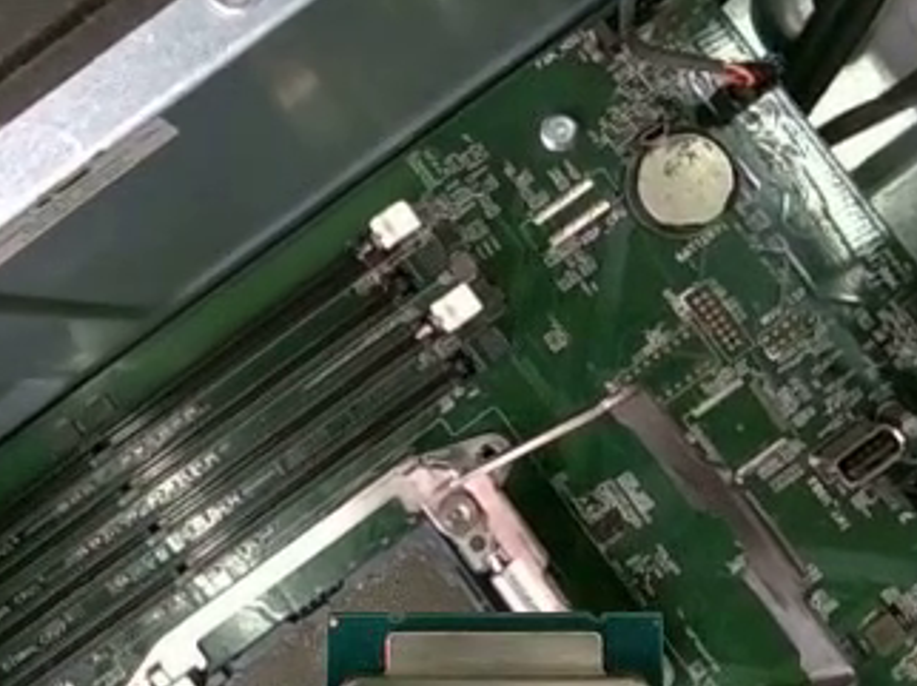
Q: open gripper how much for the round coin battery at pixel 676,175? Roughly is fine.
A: Around 22 mm across.
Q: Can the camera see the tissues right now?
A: No.
